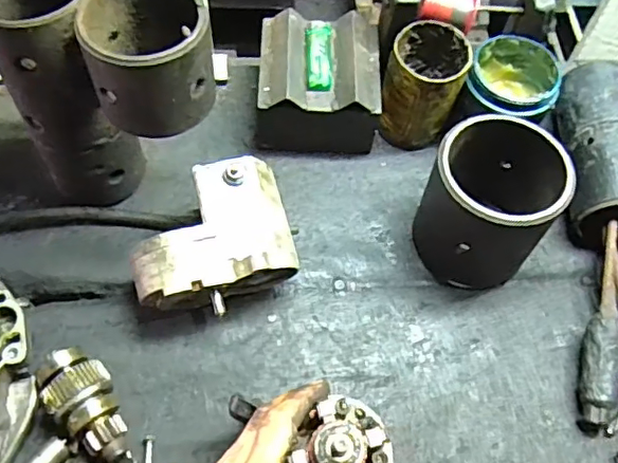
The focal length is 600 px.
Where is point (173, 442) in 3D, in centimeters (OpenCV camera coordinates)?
(-11.3, 17.5, 50.4)

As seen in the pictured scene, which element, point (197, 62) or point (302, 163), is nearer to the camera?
point (197, 62)

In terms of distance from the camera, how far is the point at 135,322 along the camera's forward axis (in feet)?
1.808

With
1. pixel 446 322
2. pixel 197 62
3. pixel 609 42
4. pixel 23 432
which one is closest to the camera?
pixel 197 62

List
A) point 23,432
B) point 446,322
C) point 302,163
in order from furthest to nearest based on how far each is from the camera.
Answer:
point 302,163
point 446,322
point 23,432

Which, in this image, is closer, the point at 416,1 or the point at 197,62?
the point at 197,62

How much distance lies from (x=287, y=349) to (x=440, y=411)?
0.143 metres

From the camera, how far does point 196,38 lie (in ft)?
1.320

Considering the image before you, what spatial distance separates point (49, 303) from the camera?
556 mm

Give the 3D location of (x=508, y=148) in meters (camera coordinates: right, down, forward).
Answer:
(0.186, -0.077, 0.559)

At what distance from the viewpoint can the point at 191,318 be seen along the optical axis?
0.553 metres

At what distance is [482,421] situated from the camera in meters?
0.519

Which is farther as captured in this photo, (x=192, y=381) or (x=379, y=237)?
(x=379, y=237)

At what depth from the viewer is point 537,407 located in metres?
0.523

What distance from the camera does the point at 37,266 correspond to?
568mm

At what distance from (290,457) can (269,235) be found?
0.633 ft

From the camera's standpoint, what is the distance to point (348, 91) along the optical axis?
57.5cm

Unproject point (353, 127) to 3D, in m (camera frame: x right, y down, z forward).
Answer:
(0.045, -0.104, 0.601)

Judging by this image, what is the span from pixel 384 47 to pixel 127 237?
0.310m

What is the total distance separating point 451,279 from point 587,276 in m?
0.143

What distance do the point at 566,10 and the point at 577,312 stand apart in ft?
2.498

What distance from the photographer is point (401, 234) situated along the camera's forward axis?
1.970 ft

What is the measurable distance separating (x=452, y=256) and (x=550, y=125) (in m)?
0.225
